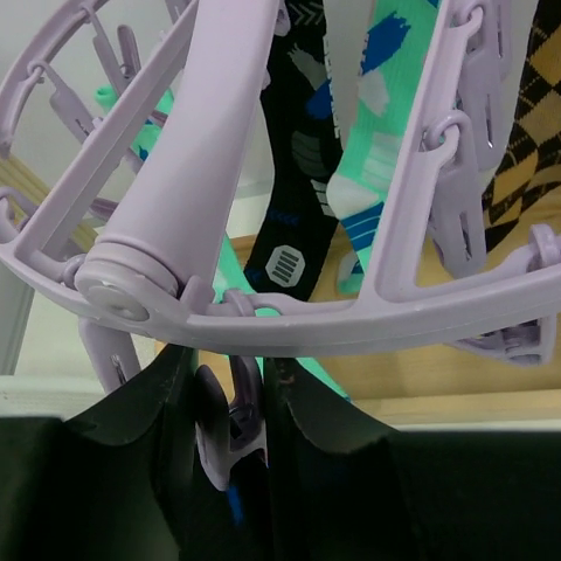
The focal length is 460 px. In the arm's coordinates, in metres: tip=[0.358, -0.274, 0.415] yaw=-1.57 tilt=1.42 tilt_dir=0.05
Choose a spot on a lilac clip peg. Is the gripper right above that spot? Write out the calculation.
Lilac clip peg: pixel (222, 450)
Going straight down, the gripper lands at: (228, 339)
Error right in the image ≈ -0.003 m
Error up in the image ≈ -0.034 m
Image right, in the arm's axes = (cos(yaw), sin(yaw)) = (cos(-1.57), sin(-1.57)) = (0.001, -1.000)
Image up, in the arm's axes = (-sin(yaw), cos(yaw)) = (1.000, 0.001)
Move = error right · image right + error up · image up = -0.003 · (0.001, -1.000) + (-0.034) · (1.000, 0.001) = (-0.034, 0.003) m
Goal = tip + move = (0.358, -0.274) + (-0.034, 0.003) = (0.324, -0.271) m
Length of the move = √((-0.034)² + 0.003²) = 0.034 m
Lined up (within 0.02 m)? 0.034 ≥ 0.02, so no
